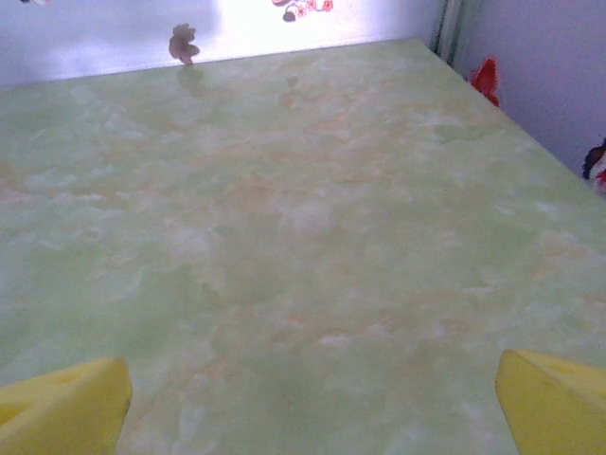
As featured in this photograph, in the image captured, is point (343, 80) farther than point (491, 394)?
Yes

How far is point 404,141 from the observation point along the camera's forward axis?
304 millimetres

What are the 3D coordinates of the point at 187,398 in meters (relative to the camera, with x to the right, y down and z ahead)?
(-0.054, 0.078, 0.168)

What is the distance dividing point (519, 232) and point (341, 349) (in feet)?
0.46

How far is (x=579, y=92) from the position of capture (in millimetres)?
311

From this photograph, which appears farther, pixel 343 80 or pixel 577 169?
pixel 343 80

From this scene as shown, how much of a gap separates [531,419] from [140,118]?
36.2 cm

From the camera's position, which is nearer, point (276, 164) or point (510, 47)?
point (276, 164)

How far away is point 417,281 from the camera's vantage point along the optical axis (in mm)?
210

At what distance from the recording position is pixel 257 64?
0.41 meters

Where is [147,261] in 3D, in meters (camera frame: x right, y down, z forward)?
(-0.097, 0.020, 0.225)

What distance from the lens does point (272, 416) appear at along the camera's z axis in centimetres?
16.2

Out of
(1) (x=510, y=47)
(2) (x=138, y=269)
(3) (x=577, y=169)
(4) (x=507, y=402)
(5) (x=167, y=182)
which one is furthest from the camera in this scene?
(1) (x=510, y=47)

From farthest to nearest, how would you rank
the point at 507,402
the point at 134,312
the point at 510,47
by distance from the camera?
the point at 510,47, the point at 134,312, the point at 507,402

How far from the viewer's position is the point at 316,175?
0.28 meters

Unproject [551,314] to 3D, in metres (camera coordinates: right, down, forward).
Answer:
(0.130, 0.045, 0.193)

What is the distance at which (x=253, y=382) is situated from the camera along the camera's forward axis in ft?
0.57

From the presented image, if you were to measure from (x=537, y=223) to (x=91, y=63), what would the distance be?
45.5 cm

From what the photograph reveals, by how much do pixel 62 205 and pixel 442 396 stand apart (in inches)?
10.69

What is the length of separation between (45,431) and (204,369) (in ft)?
0.39

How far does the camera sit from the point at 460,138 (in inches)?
12.04

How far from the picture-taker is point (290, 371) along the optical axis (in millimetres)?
176

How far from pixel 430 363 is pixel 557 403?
109 mm
